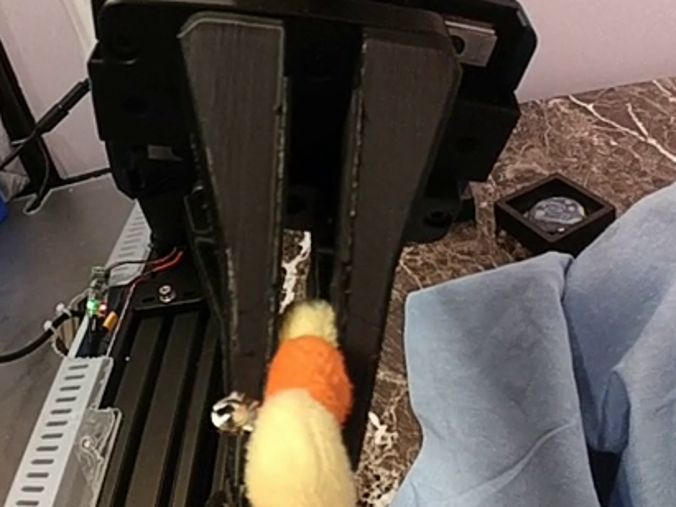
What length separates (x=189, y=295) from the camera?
1.395 ft

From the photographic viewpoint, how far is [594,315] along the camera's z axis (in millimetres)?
218

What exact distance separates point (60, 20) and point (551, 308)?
0.62 meters

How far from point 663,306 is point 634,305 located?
0.01 meters

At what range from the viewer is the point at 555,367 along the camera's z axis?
20.0 centimetres

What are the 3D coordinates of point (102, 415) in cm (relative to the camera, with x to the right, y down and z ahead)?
(-15.4, 11.0, 34.2)

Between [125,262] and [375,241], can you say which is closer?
[375,241]

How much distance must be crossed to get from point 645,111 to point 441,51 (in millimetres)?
549

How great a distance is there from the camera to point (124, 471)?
30.5cm

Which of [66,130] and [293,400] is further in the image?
[66,130]

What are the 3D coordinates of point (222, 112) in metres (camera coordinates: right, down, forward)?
(-0.019, -0.023, 0.088)

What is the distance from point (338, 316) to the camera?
88 millimetres

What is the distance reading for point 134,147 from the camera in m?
0.12

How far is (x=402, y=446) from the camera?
0.956 ft

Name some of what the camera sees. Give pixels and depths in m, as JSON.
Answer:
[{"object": "brooch", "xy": [232, 413], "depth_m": 0.076}, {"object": "black box", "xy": [558, 211], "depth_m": 0.405}]

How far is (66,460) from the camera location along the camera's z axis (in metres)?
0.32

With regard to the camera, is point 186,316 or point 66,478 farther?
point 186,316
